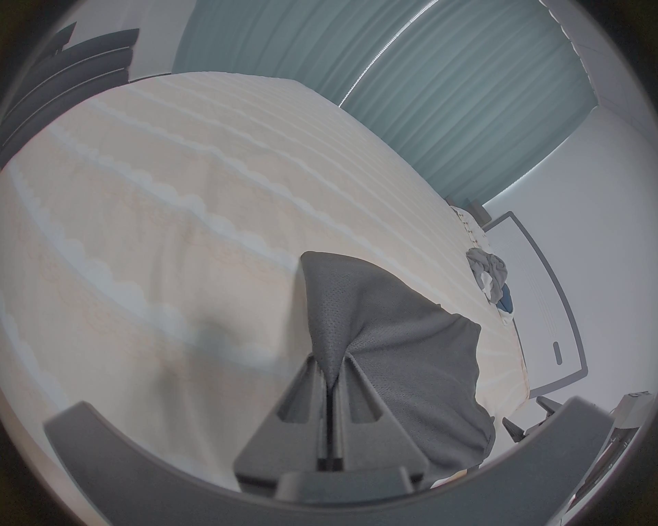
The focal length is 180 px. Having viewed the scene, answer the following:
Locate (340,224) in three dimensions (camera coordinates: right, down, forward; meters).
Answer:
(0.016, -0.047, 0.212)

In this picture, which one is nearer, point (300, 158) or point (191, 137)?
point (191, 137)

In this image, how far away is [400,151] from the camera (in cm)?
127.1

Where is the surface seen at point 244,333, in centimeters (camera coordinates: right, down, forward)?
(-4.9, 4.2, 9.7)

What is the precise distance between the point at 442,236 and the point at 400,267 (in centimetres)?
38.8

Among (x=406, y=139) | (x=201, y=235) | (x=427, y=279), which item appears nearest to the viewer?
(x=201, y=235)

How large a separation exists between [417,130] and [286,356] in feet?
5.47

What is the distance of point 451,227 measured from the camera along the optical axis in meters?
0.74

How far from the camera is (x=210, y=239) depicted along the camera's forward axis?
0.11m

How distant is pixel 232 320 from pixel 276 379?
0.04 metres

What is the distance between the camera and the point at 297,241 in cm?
16.0

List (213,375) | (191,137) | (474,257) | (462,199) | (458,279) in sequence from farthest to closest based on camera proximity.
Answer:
(462,199)
(474,257)
(458,279)
(191,137)
(213,375)

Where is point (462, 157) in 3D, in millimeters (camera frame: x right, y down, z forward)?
(1173, -924, 1179)

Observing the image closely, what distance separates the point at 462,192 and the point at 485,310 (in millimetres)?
1562

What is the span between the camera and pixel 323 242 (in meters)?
0.18

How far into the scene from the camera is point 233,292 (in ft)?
0.35

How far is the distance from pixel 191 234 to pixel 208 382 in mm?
95

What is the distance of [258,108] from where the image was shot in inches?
10.50

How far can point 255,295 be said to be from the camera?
0.12m

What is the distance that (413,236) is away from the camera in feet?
1.10

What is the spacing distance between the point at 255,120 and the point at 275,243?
0.25 metres

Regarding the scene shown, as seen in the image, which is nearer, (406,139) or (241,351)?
(241,351)

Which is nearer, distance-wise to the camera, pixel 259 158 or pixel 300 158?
pixel 259 158
